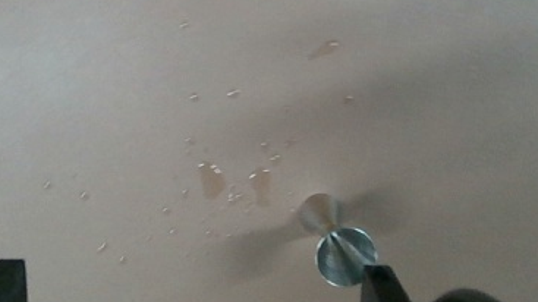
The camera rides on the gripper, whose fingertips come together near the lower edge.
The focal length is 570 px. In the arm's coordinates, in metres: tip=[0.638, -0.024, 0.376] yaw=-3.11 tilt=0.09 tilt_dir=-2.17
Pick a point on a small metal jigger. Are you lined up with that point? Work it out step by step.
Small metal jigger: pixel (354, 241)
Going straight down, the gripper lands at: (199, 137)
Gap right in the image ≈ 0.124 m
Gap up in the image ≈ -0.077 m
Image right, in the arm's axes = (cos(yaw), sin(yaw)) = (cos(-3.11), sin(-3.11)) = (-1.000, -0.032)
Image up, in the arm's axes = (-sin(yaw), cos(yaw)) = (0.032, -1.000)
Move = gap right × image right + gap up × image up = 0.124 × (-1.000, -0.032) + (-0.077) × (0.032, -1.000) = (-0.126, 0.073) m
Goal = tip + move = (0.638, -0.024) + (-0.126, 0.073) = (0.512, 0.049) m
Length of the move = √((-0.126)² + 0.073²) = 0.146 m
Lined up (within 0.02 m)? 0.146 ≥ 0.02, so no
